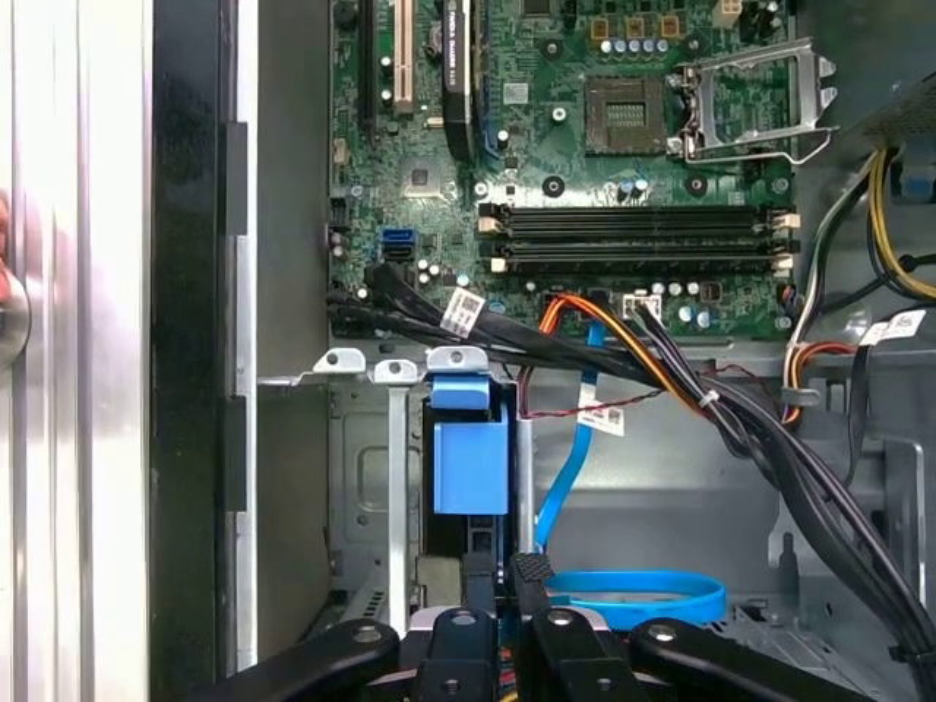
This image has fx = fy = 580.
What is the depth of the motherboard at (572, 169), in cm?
30.6
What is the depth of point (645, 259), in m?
0.277
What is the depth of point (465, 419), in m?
0.168
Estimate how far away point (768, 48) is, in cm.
28.6
